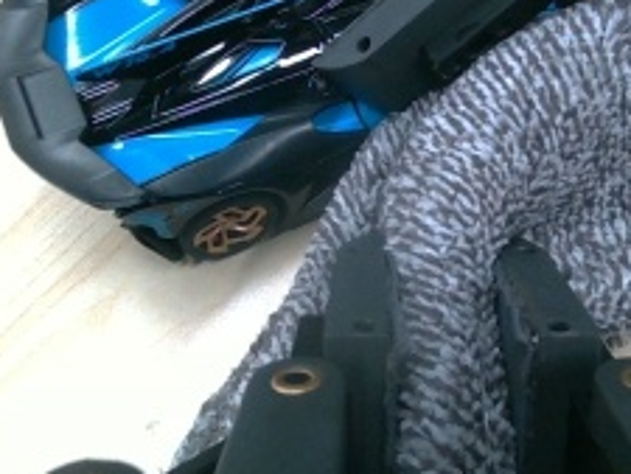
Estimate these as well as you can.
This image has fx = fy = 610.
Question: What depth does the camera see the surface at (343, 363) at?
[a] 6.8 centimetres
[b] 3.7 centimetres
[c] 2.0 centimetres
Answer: [a] 6.8 centimetres

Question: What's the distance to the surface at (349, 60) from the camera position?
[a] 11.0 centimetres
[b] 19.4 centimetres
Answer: [a] 11.0 centimetres

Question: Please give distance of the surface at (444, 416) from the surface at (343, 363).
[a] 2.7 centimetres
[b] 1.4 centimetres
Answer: [b] 1.4 centimetres

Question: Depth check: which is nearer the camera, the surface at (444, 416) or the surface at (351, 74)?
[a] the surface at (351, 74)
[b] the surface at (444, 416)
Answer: [b] the surface at (444, 416)

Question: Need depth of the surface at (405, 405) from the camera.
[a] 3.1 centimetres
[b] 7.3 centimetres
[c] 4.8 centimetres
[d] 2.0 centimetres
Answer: [b] 7.3 centimetres

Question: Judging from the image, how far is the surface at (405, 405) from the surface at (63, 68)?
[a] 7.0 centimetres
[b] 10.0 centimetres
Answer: [b] 10.0 centimetres

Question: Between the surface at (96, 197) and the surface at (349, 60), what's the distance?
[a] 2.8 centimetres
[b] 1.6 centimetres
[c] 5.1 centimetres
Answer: [c] 5.1 centimetres

